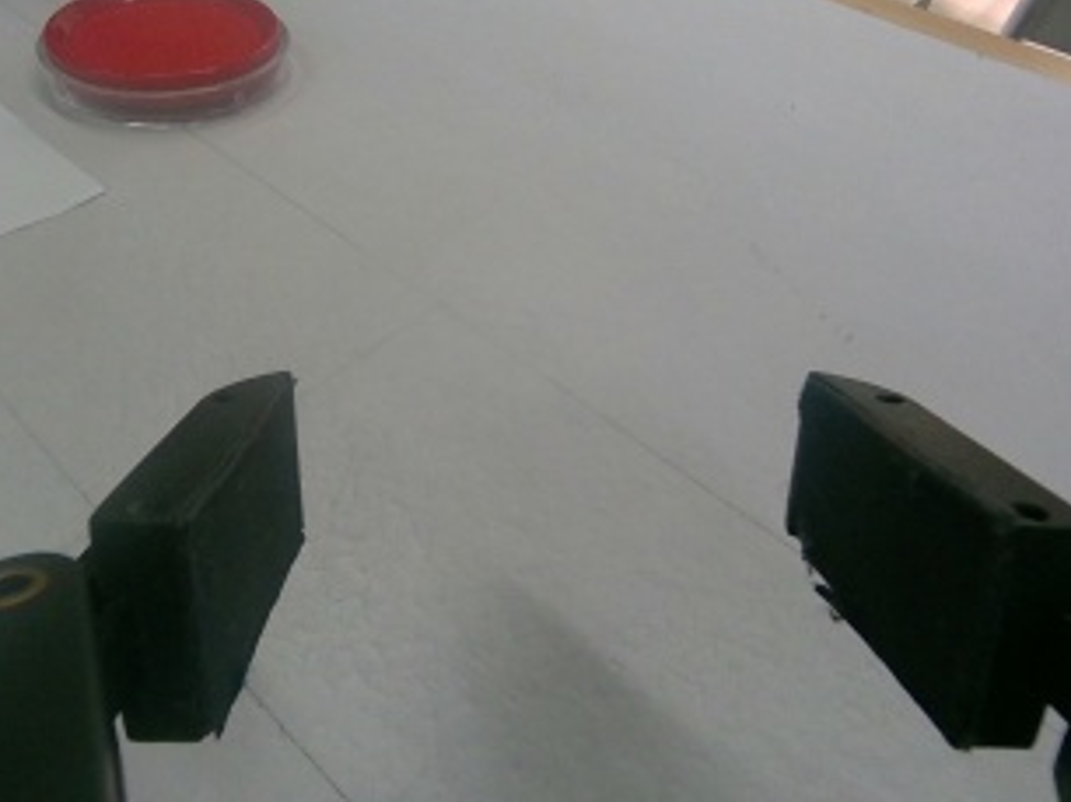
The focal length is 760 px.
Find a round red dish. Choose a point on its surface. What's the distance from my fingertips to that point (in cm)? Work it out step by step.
Where the fingertips would meet: pixel (538, 425), depth ≈ 11.2 cm
Round red dish: pixel (155, 47), depth ≈ 24.7 cm
Forward = object depth - fingertip depth = 24.7 - 11.2 = 13.5 cm
Right of the fingertips ≈ -11.4 cm
Down from the fingertips ≈ -11.5 cm
Total distance = sqrt(forward^2 + right^2 + down^2) = sqrt(13.5^2 + (-11.4)^2 + (-11.5)^2) = 21.1 cm
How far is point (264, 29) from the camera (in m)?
0.260
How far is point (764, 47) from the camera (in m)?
0.318
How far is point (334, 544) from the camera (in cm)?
14.6
